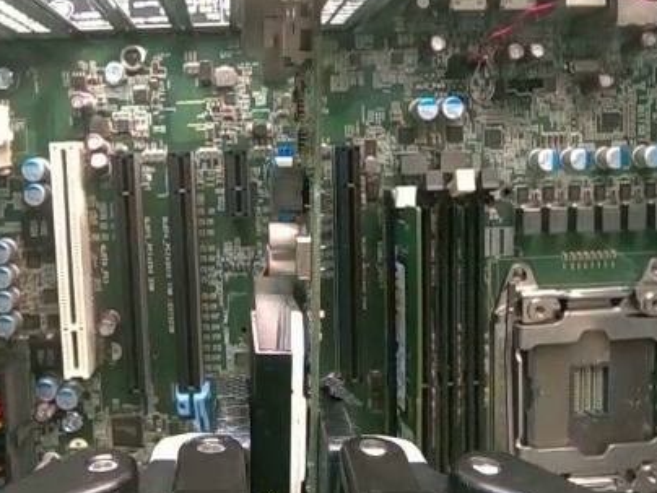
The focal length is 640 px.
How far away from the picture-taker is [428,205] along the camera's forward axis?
0.240 m

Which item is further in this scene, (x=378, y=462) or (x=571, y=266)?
(x=571, y=266)

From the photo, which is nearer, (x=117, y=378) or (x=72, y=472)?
(x=72, y=472)

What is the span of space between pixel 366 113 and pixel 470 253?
0.066 meters

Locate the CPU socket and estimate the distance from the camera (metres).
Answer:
(584, 379), 0.269 metres

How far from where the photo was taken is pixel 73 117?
0.740 feet

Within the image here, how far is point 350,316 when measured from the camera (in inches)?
9.82

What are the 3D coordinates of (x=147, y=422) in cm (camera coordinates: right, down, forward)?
(-7.0, 6.8, 24.7)

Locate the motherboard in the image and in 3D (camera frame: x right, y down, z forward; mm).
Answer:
(513, 124), at (70, -47, 251)

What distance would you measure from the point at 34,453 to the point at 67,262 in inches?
3.04

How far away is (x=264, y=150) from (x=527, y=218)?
10.2 cm

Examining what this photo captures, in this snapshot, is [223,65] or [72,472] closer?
[72,472]

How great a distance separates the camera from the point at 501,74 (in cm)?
24.6

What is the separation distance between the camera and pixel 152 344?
9.54 inches

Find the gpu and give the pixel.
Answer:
[275, 410]

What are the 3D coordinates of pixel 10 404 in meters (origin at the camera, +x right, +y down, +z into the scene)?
(-0.111, 0.056, 0.216)

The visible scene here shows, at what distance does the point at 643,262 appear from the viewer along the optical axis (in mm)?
267

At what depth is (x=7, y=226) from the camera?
22.7cm

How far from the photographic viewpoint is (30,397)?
0.232m

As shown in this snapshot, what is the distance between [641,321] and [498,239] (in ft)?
0.213
